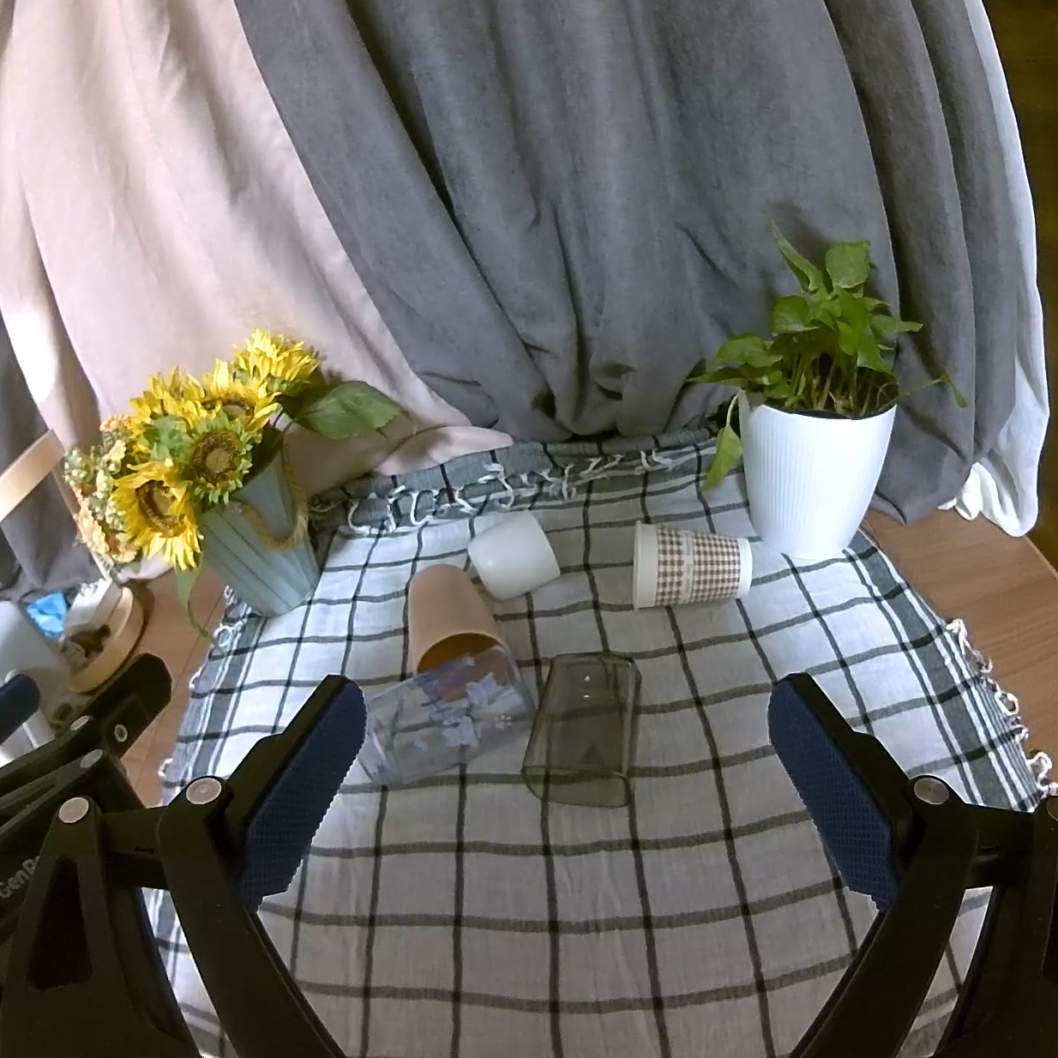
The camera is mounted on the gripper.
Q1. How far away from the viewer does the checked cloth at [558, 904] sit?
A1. The depth is 0.265 m.

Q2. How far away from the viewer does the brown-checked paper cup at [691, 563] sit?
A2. The depth is 0.405 m.

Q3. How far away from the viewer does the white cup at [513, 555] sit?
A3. The depth is 0.450 m.

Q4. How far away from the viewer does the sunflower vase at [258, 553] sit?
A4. The depth is 0.455 m.

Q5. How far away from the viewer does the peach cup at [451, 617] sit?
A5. The depth is 0.382 m.

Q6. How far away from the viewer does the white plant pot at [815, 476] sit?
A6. The depth is 0.388 m.

